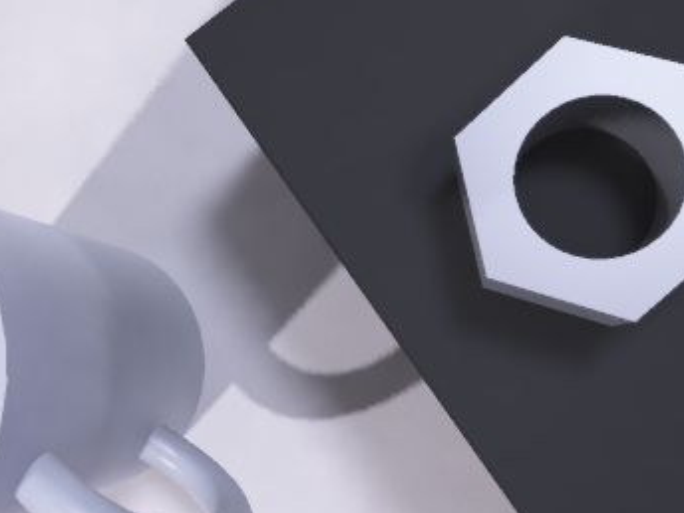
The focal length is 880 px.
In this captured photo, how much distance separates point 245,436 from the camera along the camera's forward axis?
237 mm

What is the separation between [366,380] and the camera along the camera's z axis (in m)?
0.234

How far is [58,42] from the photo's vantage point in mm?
256

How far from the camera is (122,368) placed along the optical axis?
0.179 metres

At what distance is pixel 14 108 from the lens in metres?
0.256

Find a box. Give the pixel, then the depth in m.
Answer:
(533, 386), 0.153 m

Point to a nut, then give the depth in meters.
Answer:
(649, 122), 0.141 meters

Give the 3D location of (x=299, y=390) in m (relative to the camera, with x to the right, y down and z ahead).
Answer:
(-0.012, 0.036, 0.236)

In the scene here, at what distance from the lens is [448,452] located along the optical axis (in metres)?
0.230

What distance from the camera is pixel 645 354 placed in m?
0.152

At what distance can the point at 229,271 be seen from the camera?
0.795 feet

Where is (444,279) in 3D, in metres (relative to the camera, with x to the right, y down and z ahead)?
(0.018, 0.004, 0.157)
